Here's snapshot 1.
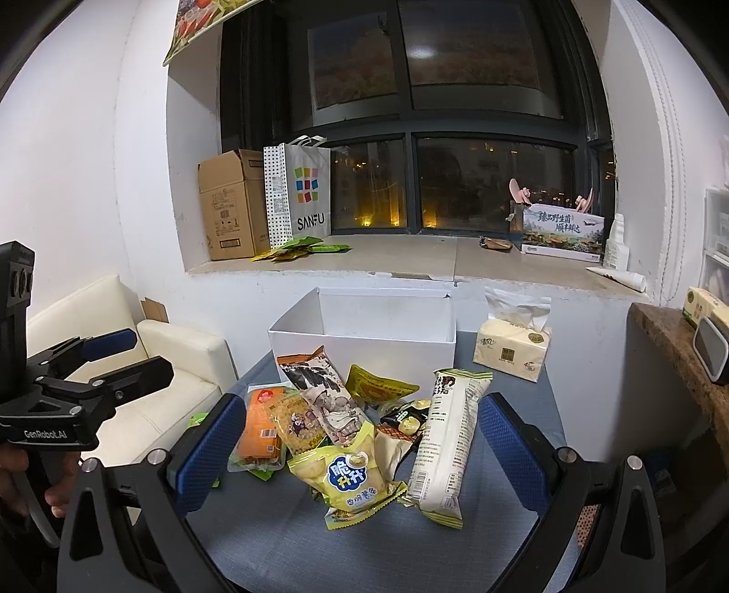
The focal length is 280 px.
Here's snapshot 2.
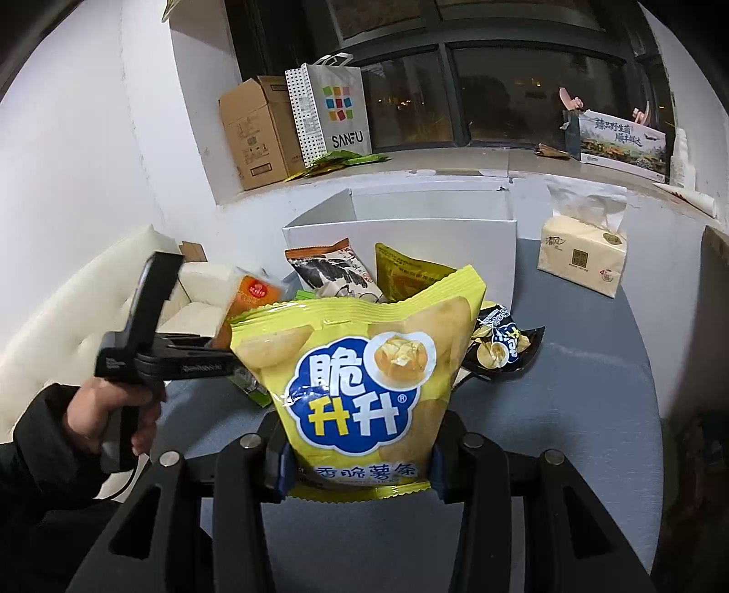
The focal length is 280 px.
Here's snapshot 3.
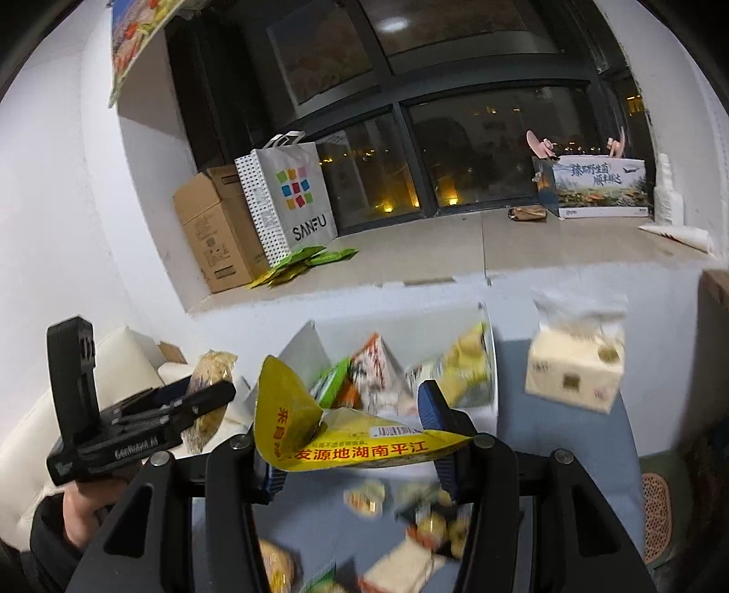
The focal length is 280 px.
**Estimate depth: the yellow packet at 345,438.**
~87 mm.

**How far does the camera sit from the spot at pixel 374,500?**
~245 mm.

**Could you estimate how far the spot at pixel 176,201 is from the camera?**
~748 mm.

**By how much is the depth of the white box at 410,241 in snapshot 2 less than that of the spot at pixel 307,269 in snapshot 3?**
466 mm.

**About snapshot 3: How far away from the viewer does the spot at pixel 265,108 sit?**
~1086 mm.

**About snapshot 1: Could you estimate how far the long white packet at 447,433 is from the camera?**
~275 mm.

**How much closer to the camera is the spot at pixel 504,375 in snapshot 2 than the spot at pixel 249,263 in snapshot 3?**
583 mm.

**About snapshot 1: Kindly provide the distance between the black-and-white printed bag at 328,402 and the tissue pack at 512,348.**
~321 mm.

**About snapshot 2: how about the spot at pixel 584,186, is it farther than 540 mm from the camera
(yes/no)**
No.

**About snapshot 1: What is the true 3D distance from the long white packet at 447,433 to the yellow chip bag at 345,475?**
~116 mm.

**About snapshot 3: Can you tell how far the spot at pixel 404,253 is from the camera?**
~617 mm.

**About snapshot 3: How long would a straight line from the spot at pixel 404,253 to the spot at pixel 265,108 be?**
~1178 mm.

